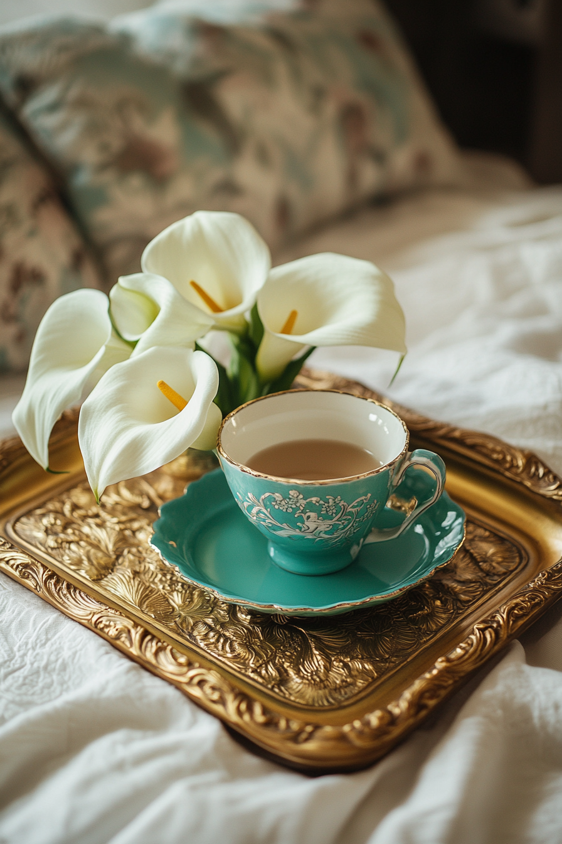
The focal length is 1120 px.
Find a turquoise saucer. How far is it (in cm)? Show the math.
Location: (272, 588)
Endpoints: (151, 542), (444, 563)
Apparent span = √((444 - 151)² + (563 - 542)²) = 294 px
Real span ≈ 14.6 cm
Depth = focal length · real span / apparent span = 1120 · 14.6 / 294 = 55.6 cm
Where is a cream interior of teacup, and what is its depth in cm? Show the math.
Location: (312, 424)
Endpoints: (222, 426), (402, 424)
Apparent span = √((402 - 222)² + (426 - 424)²) = 180 px
Real span ≈ 9.1 cm
Depth = focal length · real span / apparent span = 1120 · 9.1 / 180 = 56.6 cm
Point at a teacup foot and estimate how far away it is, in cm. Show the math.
Location: (309, 561)
Endpoints: (270, 557), (350, 563)
Apparent span = √((350 - 270)² + (563 - 557)²) = 80 px
Real span ≈ 3.9 cm
Depth = focal length · real span / apparent span = 1120 · 3.9 / 80 = 54.6 cm
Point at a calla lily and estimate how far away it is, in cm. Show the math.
Location: (66, 363)
Endpoints: (27, 448), (100, 291)
Apparent span = √((100 - 27)² + (448 - 291)²) = 173 px
Real span ≈ 8.8 cm
Depth = focal length · real span / apparent span = 1120 · 8.8 / 173 = 57.0 cm
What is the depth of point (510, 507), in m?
0.610
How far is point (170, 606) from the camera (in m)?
0.539
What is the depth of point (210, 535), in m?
0.575
